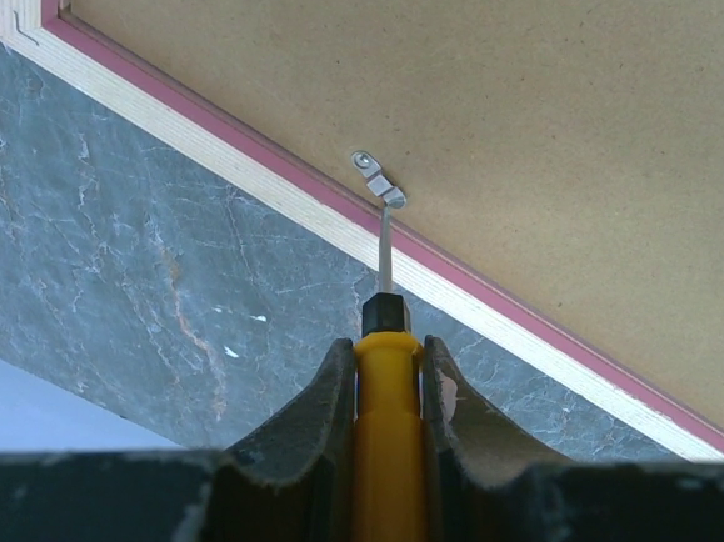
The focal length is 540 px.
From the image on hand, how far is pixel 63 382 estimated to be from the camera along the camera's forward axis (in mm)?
428

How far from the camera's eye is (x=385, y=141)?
168 mm

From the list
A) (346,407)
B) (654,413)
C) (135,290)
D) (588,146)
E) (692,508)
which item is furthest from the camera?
(135,290)

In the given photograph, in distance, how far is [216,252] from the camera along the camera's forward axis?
0.251 meters

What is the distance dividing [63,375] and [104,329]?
0.109 m

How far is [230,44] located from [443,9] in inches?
2.56

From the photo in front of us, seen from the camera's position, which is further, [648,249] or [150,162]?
[150,162]

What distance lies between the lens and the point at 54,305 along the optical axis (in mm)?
339

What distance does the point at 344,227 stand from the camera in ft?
0.630

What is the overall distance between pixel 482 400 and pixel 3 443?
495 mm

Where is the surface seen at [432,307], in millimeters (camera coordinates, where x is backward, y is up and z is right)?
(-228, -16, 30)

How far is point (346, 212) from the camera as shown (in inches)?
7.43

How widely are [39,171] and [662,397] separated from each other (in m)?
0.284

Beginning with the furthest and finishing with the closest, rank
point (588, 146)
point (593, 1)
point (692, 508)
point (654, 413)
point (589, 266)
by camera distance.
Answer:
point (654, 413)
point (589, 266)
point (588, 146)
point (593, 1)
point (692, 508)

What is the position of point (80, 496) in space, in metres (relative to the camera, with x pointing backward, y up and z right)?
(-0.033, -0.013, -0.017)

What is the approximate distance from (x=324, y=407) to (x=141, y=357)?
0.972 ft

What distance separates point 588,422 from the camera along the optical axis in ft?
0.837

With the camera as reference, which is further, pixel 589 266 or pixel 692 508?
pixel 589 266

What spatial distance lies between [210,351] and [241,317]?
0.168 ft

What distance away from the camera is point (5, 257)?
0.315m

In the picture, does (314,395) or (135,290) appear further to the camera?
(135,290)

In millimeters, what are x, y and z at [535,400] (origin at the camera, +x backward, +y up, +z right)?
(-255, -63, 84)

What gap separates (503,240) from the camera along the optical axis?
0.592 feet
